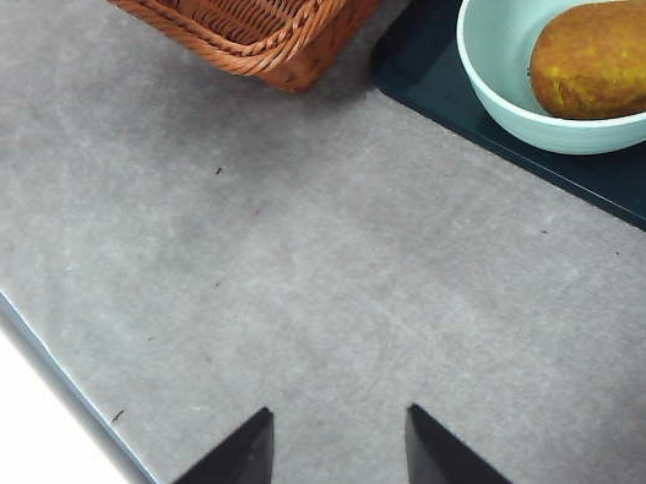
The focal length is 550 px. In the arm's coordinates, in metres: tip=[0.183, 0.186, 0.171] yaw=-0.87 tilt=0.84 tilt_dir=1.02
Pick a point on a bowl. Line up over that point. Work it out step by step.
Bowl: at (497, 36)
Going straight down, the gripper lands at: (442, 483)
Offset right in the image ≈ 0.049 m
Offset up in the image ≈ 0.214 m
Image right, in the arm's axes = (cos(yaw), sin(yaw)) = (cos(-0.87), sin(-0.87)) = (0.645, -0.764)
Image up, in the arm's axes = (-sin(yaw), cos(yaw)) = (0.764, 0.645)
Move = offset right × image right + offset up × image up = 0.049 × (0.645, -0.764) + 0.214 × (0.764, 0.645) = (0.195, 0.101) m
Target = tip + move = (0.183, 0.186) + (0.195, 0.101) = (0.378, 0.287) m
Length of the move = √(0.195² + 0.101²) = 0.220 m
Lined up to begin with (within 0.02 m)? 0.220 ≥ 0.02, so no
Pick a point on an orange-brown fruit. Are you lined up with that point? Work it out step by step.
Orange-brown fruit: at (609, 60)
Going straight down, the gripper lands at: (442, 483)
Offset right in the image ≈ 0.094 m
Offset up in the image ≈ 0.172 m
Image right, in the arm's axes = (cos(yaw), sin(yaw)) = (cos(-0.87), sin(-0.87)) = (0.645, -0.764)
Image up, in the arm's axes = (-sin(yaw), cos(yaw)) = (0.764, 0.645)
Move = offset right × image right + offset up × image up = 0.094 × (0.645, -0.764) + 0.172 × (0.764, 0.645) = (0.192, 0.039) m
Target = tip + move = (0.183, 0.186) + (0.192, 0.039) = (0.375, 0.225) m
Length of the move = √(0.192² + 0.039²) = 0.196 m
Lined up (within 0.02 m)? 0.196 ≥ 0.02, so no
